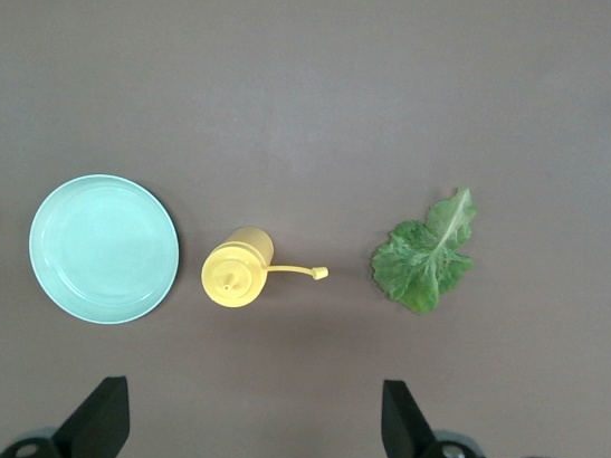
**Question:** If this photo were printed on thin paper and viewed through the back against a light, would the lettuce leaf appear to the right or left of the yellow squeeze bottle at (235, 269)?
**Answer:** left

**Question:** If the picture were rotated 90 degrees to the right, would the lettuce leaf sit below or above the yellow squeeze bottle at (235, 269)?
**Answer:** below

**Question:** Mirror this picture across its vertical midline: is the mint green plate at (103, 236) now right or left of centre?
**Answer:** right

